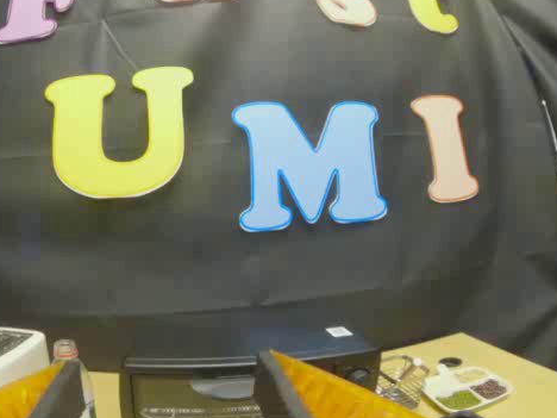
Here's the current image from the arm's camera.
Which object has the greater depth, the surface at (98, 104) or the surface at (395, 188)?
the surface at (395, 188)
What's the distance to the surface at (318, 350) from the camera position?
488 mm
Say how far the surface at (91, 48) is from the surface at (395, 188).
866 mm
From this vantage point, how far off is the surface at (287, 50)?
904 mm
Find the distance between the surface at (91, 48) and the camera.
794 mm
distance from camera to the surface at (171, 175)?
800 mm
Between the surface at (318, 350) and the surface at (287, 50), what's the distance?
785 mm
